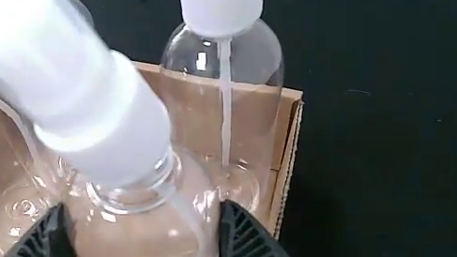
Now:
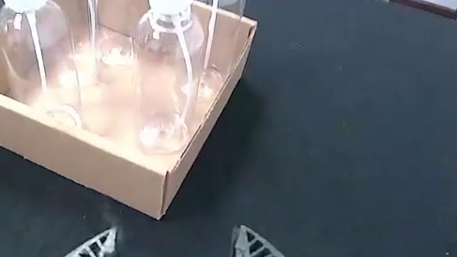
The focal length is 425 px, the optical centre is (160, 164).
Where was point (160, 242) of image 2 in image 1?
out of view
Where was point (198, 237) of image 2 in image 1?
out of view
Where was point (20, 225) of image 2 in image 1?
out of view
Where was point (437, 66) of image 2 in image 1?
out of view
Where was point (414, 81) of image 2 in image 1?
out of view
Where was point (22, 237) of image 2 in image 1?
out of view
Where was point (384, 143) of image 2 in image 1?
out of view
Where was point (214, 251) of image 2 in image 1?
out of view
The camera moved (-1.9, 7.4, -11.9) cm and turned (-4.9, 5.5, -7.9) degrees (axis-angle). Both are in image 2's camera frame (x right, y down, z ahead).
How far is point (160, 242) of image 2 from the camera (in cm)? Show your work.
Match in image 1: out of view, so can't triangulate
Estimated depth ≈ 25.3 cm
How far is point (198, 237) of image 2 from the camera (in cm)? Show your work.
Match in image 1: out of view, so can't triangulate
Estimated depth ≈ 25.6 cm
